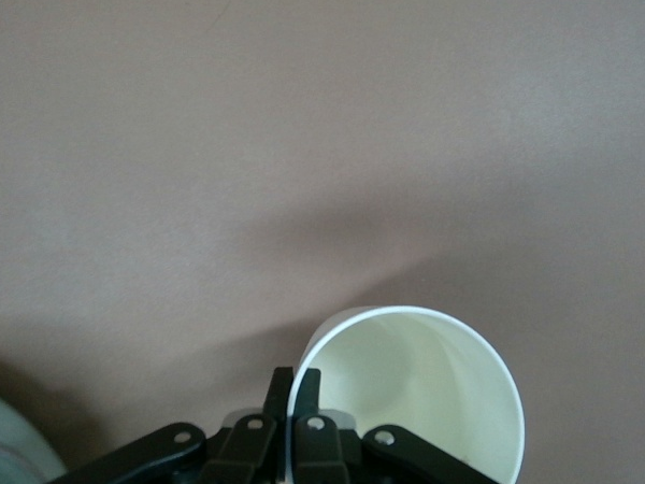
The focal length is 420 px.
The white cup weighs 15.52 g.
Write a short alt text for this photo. A black gripper pinches the rim of a white cup above a plain, dull-coloured surface.
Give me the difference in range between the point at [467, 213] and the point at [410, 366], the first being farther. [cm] about 4.7 cm
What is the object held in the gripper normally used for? Holding drinks
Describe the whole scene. A black gripper at the bottom of the view holds a white cup by its rim, with one finger inside the cup. Behind it is a plain greyish-beige surface with soft shadows. Part of another pale, rounded object shows in the bottom left corner.
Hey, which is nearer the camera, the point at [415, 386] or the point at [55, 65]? the point at [415, 386]
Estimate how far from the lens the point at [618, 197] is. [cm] about 26.1 cm
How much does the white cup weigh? The white cup weighs 15.52 g.
